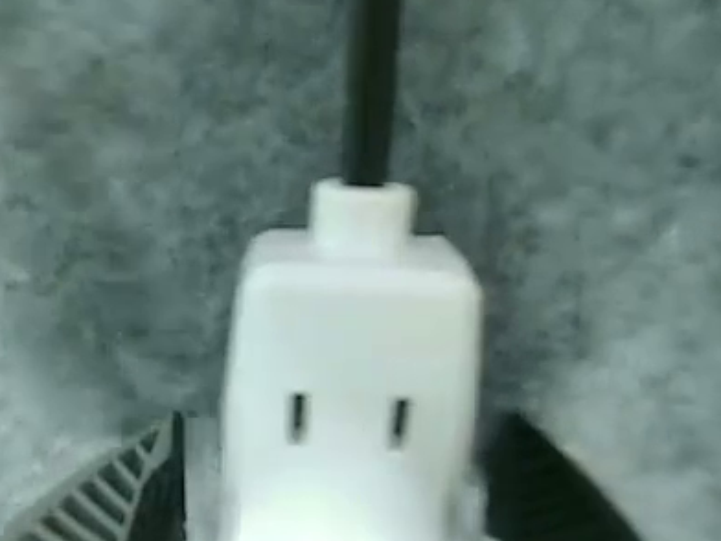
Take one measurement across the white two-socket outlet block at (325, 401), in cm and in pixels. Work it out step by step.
Real size ~ 3.4 cm
Edge pixels: (225, 394), (476, 414)
Size in pixels = sqrt((476 - 225)**2 + (414 - 394)**2) = 252 px
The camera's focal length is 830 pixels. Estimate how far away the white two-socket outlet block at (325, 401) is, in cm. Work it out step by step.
Distance from the camera = focal length * real size / size in pixels = 830 * 3.4 / 252 = 11.2 cm
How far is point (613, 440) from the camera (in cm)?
14.5
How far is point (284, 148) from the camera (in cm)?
12.7
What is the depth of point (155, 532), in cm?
11.0
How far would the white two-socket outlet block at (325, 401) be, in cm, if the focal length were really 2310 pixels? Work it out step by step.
Distance from the camera = focal length * real size / size in pixels = 2310 * 3.4 / 252 = 31.2 cm
